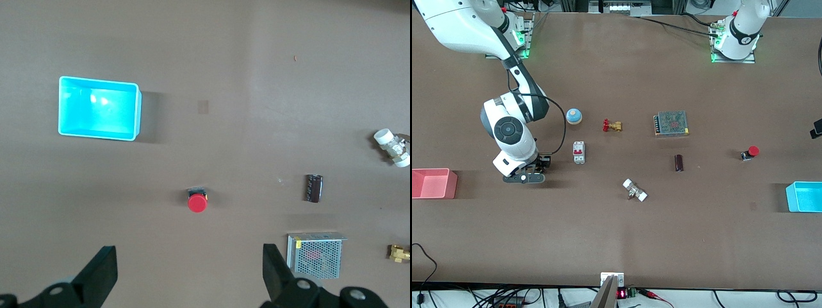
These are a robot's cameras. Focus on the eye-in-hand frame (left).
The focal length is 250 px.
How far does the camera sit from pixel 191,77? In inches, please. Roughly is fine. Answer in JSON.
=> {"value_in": 21}
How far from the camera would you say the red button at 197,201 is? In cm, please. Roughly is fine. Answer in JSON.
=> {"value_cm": 50}
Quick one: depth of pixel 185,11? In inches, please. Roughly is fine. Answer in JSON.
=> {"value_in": 20}
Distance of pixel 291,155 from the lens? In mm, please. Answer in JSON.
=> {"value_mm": 576}
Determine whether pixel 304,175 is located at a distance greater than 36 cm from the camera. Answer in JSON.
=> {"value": true}
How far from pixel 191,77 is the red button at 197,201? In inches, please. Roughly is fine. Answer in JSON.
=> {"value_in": 10}
